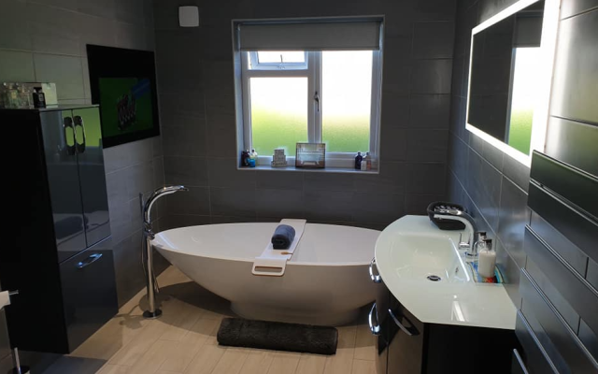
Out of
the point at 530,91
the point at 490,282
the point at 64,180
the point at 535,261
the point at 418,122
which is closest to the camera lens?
the point at 535,261

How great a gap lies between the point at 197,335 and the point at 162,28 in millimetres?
2528

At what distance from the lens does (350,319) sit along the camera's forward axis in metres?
3.42

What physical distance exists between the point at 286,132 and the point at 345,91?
0.64m

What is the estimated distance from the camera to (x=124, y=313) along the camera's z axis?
3.62 m

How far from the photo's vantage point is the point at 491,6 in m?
2.42

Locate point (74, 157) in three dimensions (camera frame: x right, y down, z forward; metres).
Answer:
(-1.20, -0.16, 2.55)

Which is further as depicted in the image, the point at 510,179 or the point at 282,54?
the point at 282,54

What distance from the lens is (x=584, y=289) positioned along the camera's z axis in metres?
0.99

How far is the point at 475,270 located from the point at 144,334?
7.59 ft

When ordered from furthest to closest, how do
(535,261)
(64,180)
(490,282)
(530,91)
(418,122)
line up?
(418,122) → (64,180) → (490,282) → (530,91) → (535,261)

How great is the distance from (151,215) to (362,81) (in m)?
2.16

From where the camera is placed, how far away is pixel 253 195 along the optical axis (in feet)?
13.9

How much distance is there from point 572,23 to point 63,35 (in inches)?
114

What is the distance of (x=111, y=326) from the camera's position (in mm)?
3426

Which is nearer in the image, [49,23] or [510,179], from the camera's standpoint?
[510,179]

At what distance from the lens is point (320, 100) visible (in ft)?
13.7

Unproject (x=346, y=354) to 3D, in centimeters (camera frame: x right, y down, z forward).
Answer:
(30, 108, 306)

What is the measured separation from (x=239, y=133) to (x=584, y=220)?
3.47m

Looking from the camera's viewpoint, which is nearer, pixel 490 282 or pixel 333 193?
pixel 490 282

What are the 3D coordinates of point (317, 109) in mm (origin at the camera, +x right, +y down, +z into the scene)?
(160, -677, 4188)

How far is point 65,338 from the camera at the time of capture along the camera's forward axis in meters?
2.60

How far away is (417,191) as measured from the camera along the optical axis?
3957 mm
